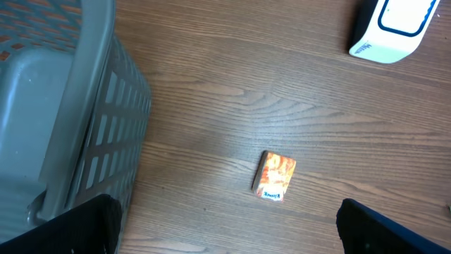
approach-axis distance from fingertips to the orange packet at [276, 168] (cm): 23.9
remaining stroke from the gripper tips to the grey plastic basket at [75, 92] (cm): 4.1
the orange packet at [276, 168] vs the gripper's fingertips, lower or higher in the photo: higher
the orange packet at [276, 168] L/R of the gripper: right
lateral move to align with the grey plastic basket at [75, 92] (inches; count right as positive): -3.0
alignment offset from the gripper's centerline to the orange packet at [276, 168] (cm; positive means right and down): 8.3, 15.4
